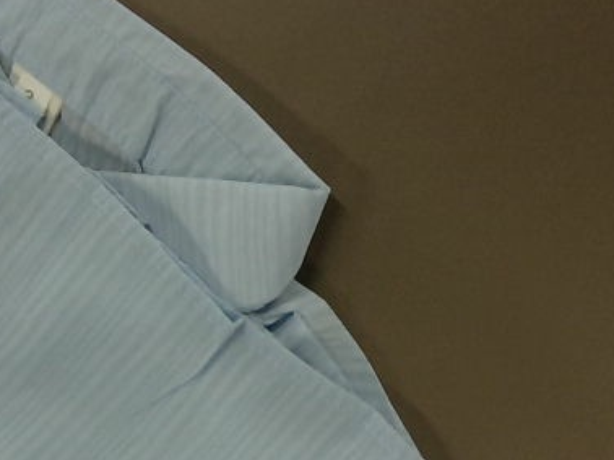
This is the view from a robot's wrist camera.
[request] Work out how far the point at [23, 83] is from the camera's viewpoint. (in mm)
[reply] 275
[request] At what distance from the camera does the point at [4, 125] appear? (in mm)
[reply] 278
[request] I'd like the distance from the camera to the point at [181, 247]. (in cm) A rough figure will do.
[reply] 27
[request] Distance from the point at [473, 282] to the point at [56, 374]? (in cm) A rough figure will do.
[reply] 16
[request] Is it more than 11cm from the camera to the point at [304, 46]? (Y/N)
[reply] Y.
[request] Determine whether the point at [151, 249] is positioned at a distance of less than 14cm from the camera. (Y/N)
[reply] N.
